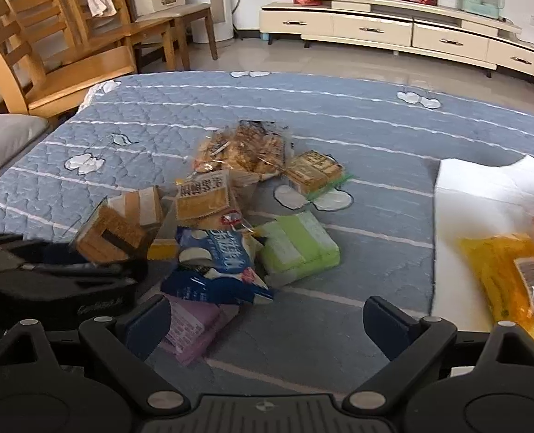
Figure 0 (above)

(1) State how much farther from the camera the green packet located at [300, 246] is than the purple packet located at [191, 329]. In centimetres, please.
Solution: 5cm
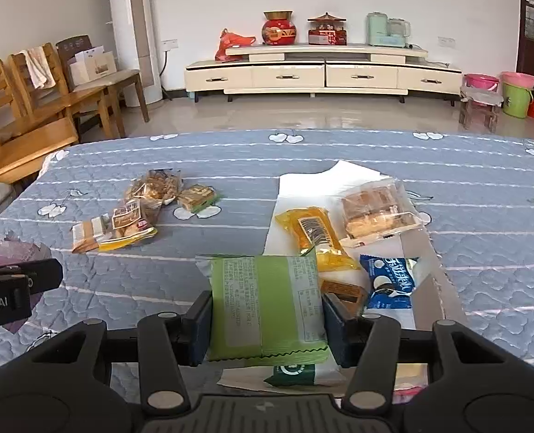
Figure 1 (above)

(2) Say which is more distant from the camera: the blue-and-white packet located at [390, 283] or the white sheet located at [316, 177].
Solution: the white sheet
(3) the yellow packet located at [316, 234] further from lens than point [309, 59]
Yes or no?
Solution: no
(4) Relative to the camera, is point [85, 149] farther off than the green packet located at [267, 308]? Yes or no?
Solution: yes
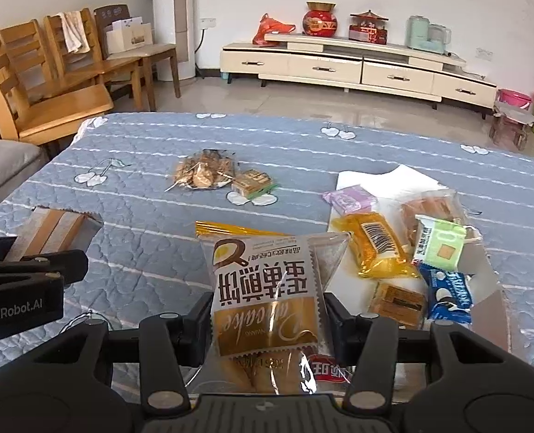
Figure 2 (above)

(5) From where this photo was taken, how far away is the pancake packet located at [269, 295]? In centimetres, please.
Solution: 11cm
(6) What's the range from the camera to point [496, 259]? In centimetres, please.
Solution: 37cm
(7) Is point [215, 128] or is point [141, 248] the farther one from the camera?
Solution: point [215, 128]
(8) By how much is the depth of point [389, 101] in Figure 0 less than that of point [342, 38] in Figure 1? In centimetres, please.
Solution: 196cm
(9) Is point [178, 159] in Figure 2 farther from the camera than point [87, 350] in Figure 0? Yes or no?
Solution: yes
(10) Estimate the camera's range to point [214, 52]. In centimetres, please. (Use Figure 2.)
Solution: 289cm
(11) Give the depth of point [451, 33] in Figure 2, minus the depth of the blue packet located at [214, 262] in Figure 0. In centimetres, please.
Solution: 208cm
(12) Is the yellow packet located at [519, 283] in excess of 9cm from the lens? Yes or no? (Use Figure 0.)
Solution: yes
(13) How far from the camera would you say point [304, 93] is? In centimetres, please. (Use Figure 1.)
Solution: 278cm
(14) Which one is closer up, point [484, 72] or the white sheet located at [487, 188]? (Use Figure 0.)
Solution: the white sheet located at [487, 188]
